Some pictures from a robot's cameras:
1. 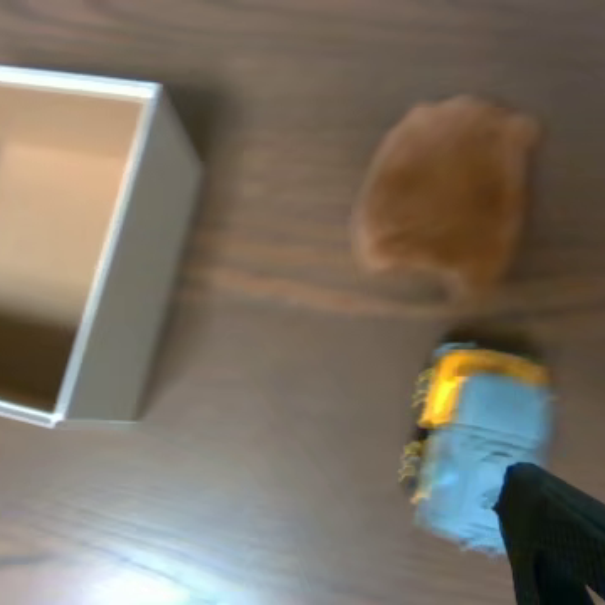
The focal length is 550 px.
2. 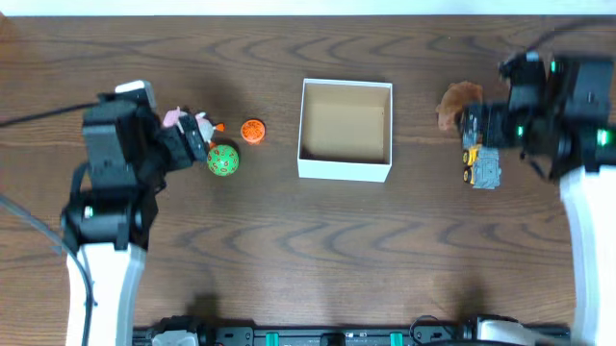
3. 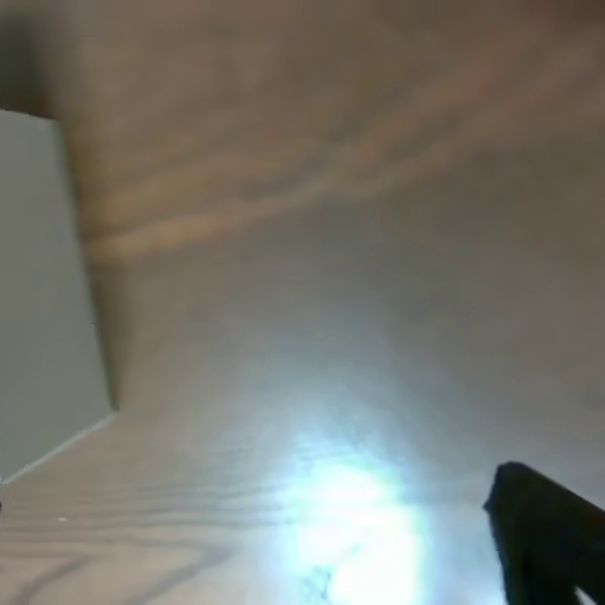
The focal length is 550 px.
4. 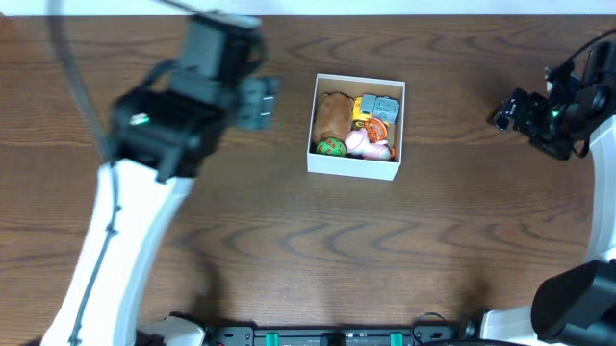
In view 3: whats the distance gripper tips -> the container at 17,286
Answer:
223 millimetres
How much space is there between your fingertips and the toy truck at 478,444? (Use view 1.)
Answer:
202 millimetres
